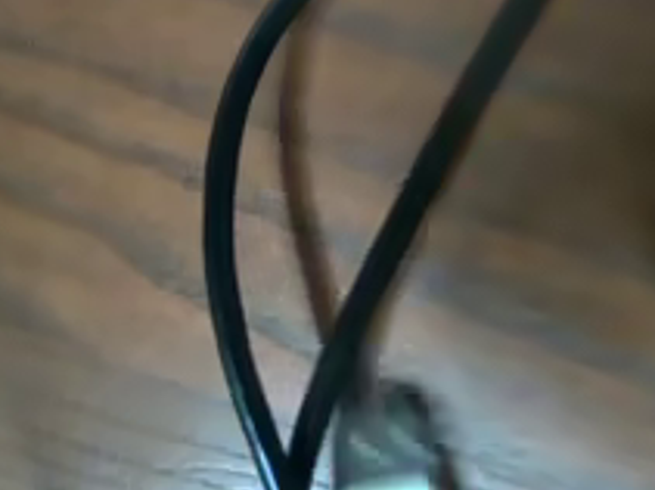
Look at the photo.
farther from lens, the surface at <23, 348> or the surface at <569, 203>	the surface at <23, 348>
camera range to the surface at <358, 407>	16 centimetres
the surface at <26, 451> distance to camera	17 centimetres
the surface at <20, 373> camera range	17 centimetres
